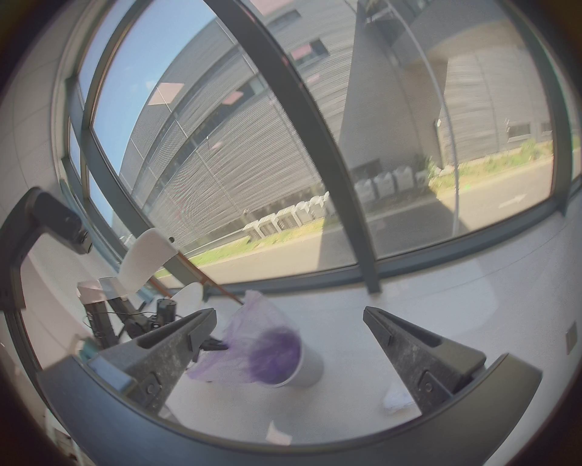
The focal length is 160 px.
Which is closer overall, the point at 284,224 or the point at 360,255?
the point at 360,255

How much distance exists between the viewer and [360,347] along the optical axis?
0.515 m

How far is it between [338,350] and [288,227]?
60.7 cm

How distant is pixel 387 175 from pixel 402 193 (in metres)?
0.100

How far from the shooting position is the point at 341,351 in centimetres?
54.4

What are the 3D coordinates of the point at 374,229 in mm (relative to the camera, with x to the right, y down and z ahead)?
(379, -17, 658)

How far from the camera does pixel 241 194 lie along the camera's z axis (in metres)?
0.730

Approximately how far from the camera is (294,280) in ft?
3.082

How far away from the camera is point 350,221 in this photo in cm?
47.1

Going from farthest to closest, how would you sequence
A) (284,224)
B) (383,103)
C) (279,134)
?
(284,224) → (279,134) → (383,103)

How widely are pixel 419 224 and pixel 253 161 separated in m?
0.769

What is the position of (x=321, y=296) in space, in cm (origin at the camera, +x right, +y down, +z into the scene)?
(16.8, 34.2, 81.4)

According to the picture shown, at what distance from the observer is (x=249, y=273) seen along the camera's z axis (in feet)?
3.741

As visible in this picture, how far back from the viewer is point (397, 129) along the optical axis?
40.4 cm

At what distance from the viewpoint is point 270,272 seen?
3.463 ft

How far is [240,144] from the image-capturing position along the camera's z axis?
0.576m

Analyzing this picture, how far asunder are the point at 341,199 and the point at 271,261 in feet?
2.162

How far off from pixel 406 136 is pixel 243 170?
0.652m

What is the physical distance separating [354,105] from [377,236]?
544 millimetres

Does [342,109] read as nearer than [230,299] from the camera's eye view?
Yes

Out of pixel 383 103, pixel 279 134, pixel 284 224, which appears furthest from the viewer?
pixel 284 224

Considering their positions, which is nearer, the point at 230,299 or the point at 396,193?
the point at 396,193

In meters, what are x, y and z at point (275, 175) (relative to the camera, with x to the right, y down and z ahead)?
(-0.062, -0.239, 0.631)
